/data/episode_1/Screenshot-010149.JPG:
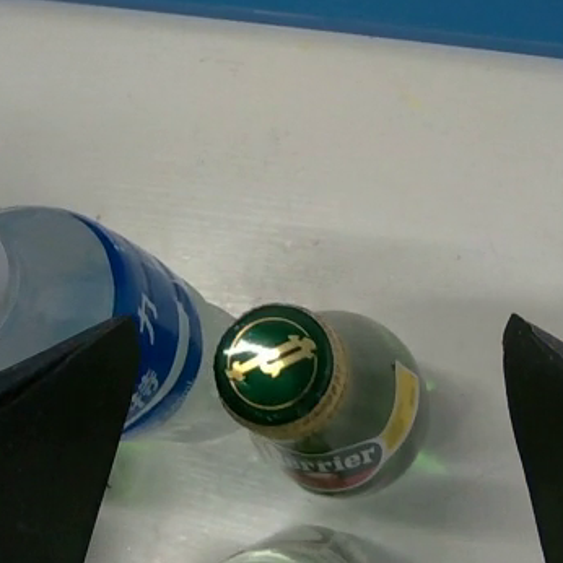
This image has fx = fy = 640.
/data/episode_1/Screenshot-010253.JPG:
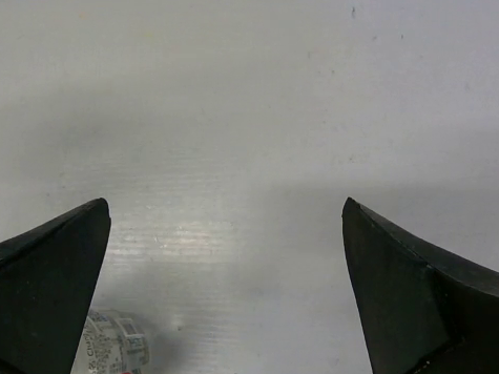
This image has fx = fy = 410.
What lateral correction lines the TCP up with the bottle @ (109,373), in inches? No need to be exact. Close to 2 inches left.
